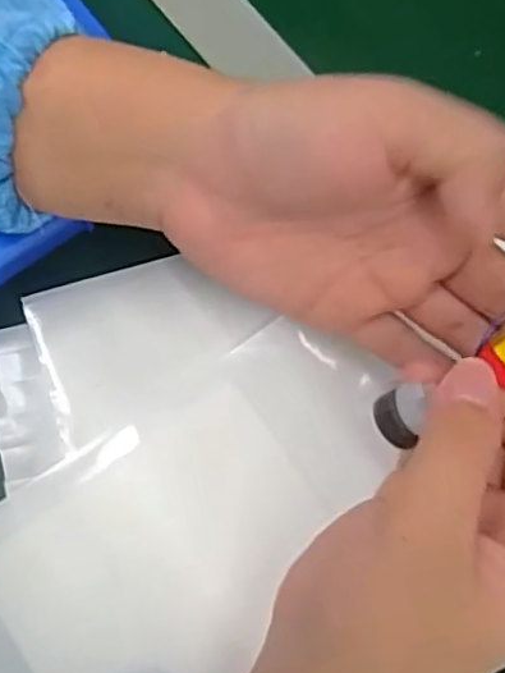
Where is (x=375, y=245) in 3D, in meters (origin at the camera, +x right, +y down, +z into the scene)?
(0.042, -0.032, 0.269)

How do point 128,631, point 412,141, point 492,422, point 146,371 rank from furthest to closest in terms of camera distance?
1. point 146,371
2. point 128,631
3. point 492,422
4. point 412,141

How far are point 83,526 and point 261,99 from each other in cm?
19.7

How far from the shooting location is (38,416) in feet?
1.087

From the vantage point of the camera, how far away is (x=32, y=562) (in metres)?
0.311

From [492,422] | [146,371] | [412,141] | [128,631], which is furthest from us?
[146,371]

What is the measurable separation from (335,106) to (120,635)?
0.229 m

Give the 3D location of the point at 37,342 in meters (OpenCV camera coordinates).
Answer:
(-0.103, 0.003, 0.336)

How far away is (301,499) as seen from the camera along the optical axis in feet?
1.055

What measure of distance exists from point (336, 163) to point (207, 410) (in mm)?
148

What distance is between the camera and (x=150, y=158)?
0.248 metres

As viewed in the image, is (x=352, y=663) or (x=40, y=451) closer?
(x=352, y=663)

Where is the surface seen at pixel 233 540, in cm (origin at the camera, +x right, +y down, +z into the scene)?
(-1.0, 8.8, 31.7)

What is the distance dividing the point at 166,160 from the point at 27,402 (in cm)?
14.7

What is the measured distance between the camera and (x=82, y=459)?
1.077ft

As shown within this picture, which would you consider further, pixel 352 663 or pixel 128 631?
pixel 128 631

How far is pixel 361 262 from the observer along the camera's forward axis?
0.894 ft

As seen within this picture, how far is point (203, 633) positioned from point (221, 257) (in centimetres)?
15.9

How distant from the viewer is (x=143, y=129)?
0.245 m

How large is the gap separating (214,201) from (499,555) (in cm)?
14.5

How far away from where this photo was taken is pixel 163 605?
1.015 ft

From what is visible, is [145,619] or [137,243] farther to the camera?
[137,243]

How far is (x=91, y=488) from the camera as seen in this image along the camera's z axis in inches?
12.76
